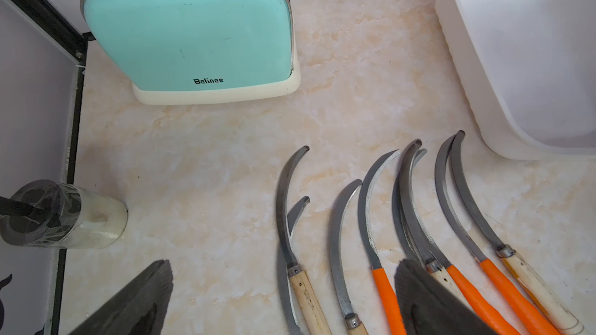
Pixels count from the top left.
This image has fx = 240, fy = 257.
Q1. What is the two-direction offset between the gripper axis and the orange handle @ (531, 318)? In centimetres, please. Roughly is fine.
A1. To line the gripper up with the orange handle @ (531, 318) in its own frame, it should move 29 cm right and 21 cm down.

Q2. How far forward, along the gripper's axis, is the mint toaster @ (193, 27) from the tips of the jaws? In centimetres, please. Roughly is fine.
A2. 24 cm more.

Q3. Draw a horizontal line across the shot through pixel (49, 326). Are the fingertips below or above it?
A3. In the shot, the fingertips are above pixel (49, 326).

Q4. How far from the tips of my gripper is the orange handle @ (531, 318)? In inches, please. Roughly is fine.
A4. Estimated at 15 in.

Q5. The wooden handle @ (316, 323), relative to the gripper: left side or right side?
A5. Right!

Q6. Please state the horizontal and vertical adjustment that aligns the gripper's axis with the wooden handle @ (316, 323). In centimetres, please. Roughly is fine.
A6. It's 4 cm right and 21 cm down in the gripper's frame.

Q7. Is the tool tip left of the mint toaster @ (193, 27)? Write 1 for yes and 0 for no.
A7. 0

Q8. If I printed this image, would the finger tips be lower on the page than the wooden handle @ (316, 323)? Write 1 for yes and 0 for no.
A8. 0.

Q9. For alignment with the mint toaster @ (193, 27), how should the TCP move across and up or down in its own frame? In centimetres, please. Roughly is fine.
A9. To line the gripper up with the mint toaster @ (193, 27) in its own frame, it should move 10 cm left and 7 cm up.

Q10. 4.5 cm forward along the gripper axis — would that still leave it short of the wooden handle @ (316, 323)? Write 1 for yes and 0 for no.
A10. 1

